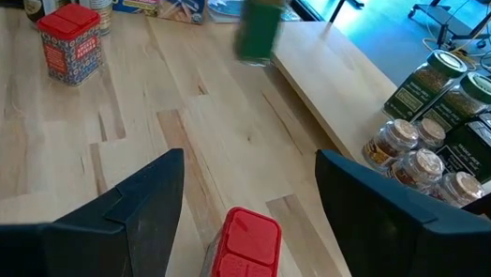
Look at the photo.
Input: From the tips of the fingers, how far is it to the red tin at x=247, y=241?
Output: 15.0 cm in a straight line.
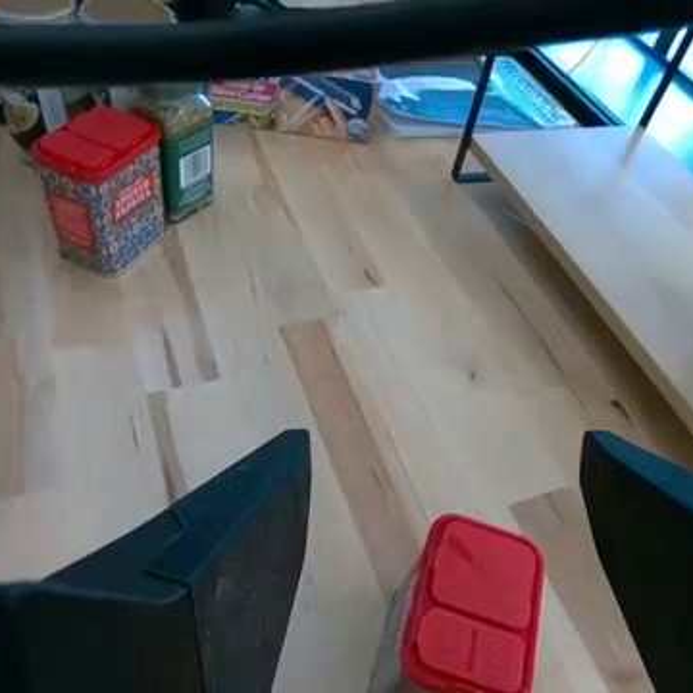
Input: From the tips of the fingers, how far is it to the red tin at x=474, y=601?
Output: 14.3 cm in a straight line.
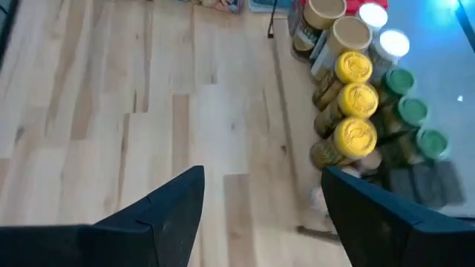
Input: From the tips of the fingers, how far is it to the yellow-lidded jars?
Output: 24.7 cm in a straight line.
